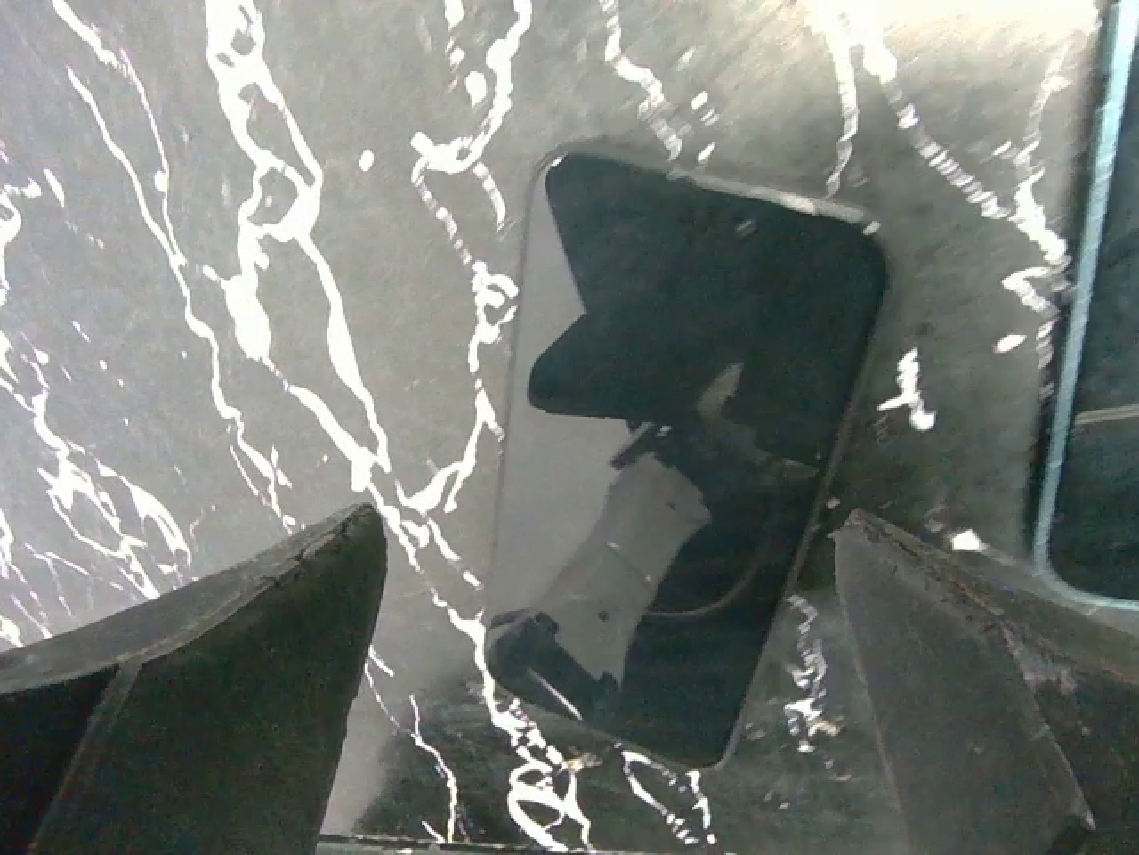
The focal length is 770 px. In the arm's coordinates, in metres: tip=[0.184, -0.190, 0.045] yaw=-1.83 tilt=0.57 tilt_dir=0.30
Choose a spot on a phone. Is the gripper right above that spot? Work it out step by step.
Phone: pixel (703, 280)
Going straight down, the gripper lands at: (650, 465)
Offset right in the image ≈ 0.011 m
Offset up in the image ≈ 0.043 m
Image right, in the arm's axes = (cos(yaw), sin(yaw)) = (cos(-1.83), sin(-1.83)) = (-0.256, -0.967)
Image up, in the arm's axes = (-sin(yaw), cos(yaw)) = (0.967, -0.256)
Move = offset right * image right + offset up * image up = 0.011 * (-0.256, -0.967) + 0.043 * (0.967, -0.256) = (0.039, -0.022) m
Target = tip + move = (0.184, -0.190) + (0.039, -0.022) = (0.223, -0.212) m
Length of the move = sqrt(0.039^2 + (-0.022)^2) = 0.045 m
Lined up (within 0.02 m)? 0.045 >= 0.02, so no
